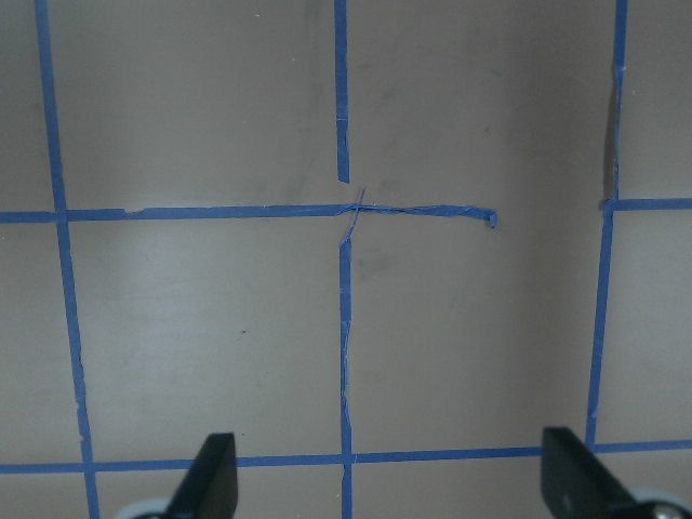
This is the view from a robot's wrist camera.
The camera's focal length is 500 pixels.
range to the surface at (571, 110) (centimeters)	43.2
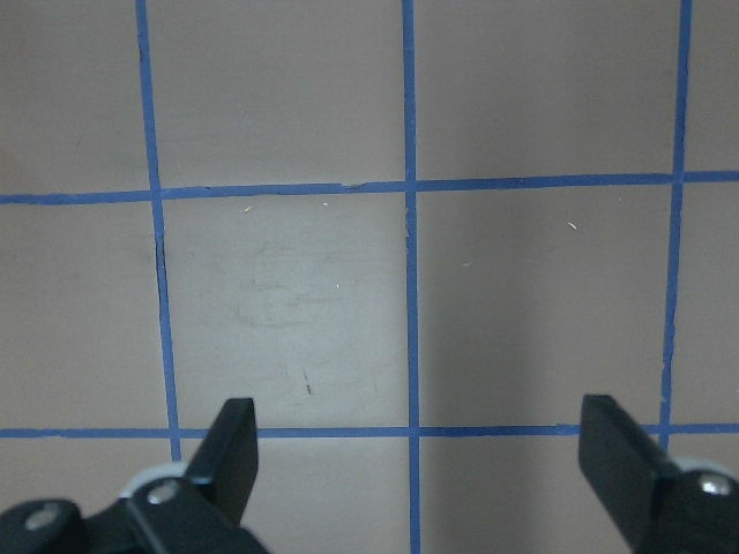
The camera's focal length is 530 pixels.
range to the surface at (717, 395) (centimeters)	49.6
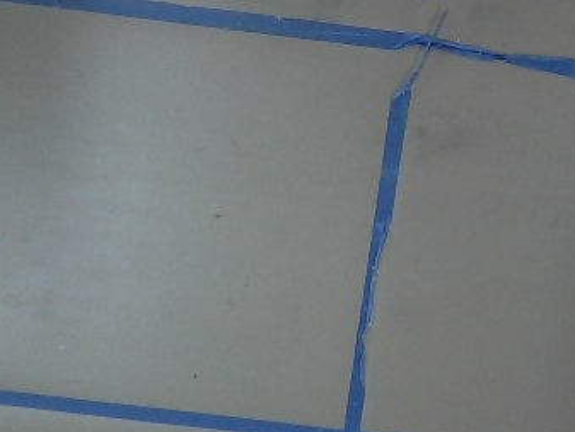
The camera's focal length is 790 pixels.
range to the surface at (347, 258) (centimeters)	45.5
